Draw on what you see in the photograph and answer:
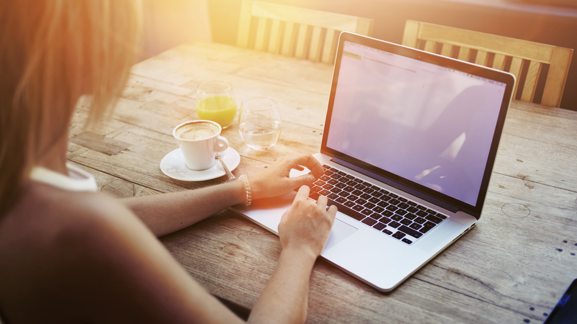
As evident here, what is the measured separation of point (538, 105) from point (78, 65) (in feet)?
4.68

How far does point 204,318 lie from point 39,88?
1.06 feet

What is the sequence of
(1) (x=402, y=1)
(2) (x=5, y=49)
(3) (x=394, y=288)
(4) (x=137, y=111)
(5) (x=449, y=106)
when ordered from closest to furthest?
(2) (x=5, y=49) < (3) (x=394, y=288) < (5) (x=449, y=106) < (4) (x=137, y=111) < (1) (x=402, y=1)

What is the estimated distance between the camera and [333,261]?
0.69 m

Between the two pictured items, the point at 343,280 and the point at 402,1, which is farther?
the point at 402,1

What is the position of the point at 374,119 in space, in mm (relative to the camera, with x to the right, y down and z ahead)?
(202, -99, 903)

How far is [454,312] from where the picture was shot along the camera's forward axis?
0.61 m

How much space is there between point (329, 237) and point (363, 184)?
0.21m

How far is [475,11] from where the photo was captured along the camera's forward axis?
2080mm

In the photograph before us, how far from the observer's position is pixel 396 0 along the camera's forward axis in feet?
7.35

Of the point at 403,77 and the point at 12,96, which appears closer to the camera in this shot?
the point at 12,96

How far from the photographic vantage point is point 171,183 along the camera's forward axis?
93cm

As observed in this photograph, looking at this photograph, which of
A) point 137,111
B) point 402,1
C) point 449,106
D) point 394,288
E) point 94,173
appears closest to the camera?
point 394,288

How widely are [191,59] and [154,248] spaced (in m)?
1.35

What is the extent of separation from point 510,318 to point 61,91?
27.6 inches

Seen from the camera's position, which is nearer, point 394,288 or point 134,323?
point 134,323

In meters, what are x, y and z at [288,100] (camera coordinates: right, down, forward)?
(0.00, -0.22, 1.35)

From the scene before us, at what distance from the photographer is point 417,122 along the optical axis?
0.83m

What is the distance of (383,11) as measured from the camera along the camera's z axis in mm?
2279

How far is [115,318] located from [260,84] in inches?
43.9

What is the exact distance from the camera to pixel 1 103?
0.41 m

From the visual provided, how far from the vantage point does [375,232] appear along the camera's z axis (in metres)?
0.76

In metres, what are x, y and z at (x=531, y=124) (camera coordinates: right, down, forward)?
(0.76, -0.12, 1.20)
